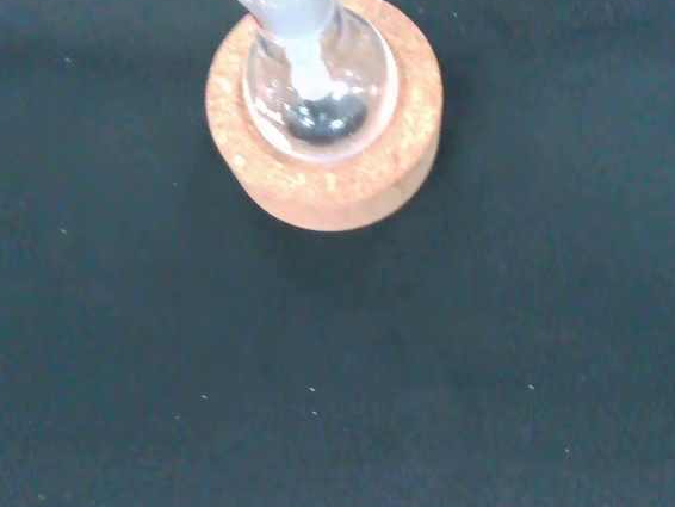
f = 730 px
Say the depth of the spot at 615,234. Roughly 24.9 centimeters.
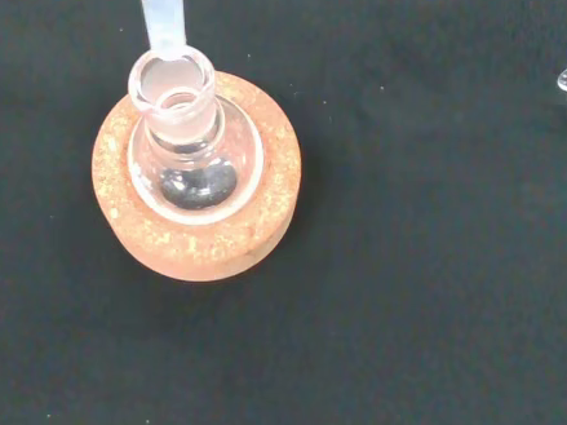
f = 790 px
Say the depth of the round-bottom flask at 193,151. Roughly 26.5 centimeters.
